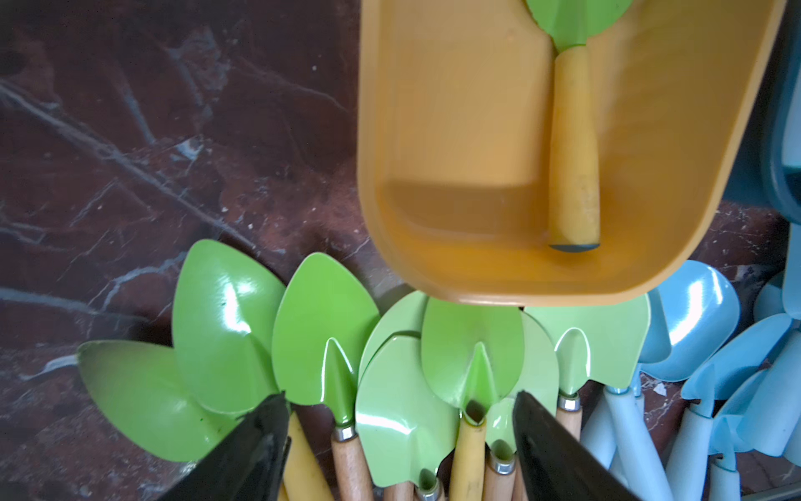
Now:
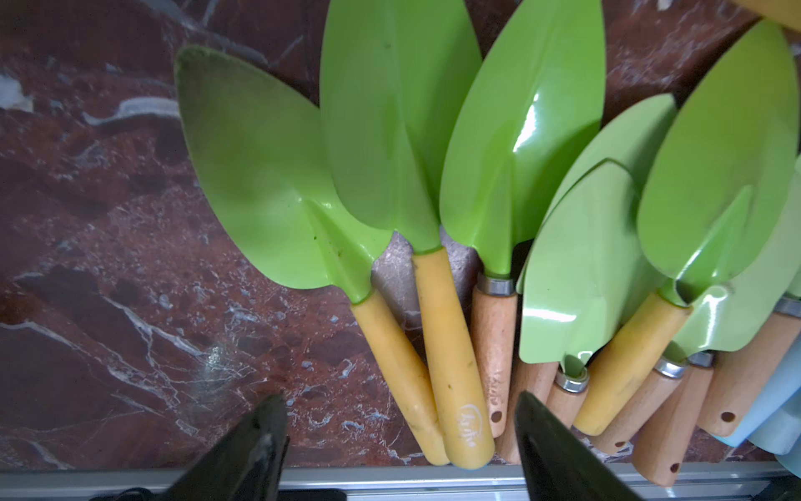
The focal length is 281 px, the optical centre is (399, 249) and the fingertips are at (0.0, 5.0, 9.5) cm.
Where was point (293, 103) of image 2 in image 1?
[161, 351]
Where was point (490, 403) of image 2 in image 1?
out of view
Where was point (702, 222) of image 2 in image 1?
[461, 368]
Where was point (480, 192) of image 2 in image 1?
[313, 369]
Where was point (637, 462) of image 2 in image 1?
out of view
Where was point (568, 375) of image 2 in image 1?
[422, 488]
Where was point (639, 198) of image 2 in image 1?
[420, 356]
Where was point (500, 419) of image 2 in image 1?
out of view
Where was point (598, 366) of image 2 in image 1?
[450, 474]
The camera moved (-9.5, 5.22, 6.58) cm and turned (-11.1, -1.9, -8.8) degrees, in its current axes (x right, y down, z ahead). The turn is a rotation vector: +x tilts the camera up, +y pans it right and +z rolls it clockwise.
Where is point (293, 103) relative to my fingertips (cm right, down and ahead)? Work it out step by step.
Match in image 1: (161, 351)
Lens distortion: small, but non-square pixels can throw off triangulation
Depth ≈ 10.8 cm
Right of the camera ≈ -4.1 cm
Down from the camera ≈ -5.2 cm
Offset = (right, down, depth) − fingertips = (-4.1, -5.2, 10.8) − (0.0, 5.0, 9.5) = (-4.1, -10.2, 1.3) cm
Between the fingers? no
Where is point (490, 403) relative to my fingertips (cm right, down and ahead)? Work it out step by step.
Match in image 1: out of view, so can't triangulate
Depth ≈ 15.2 cm
Right of the camera ≈ 4.9 cm
Down from the camera ≈ 7.8 cm
Offset = (right, down, depth) − fingertips = (4.9, 7.8, 15.2) − (0.0, 5.0, 9.5) = (4.9, 2.8, 5.7) cm
Between the fingers? no
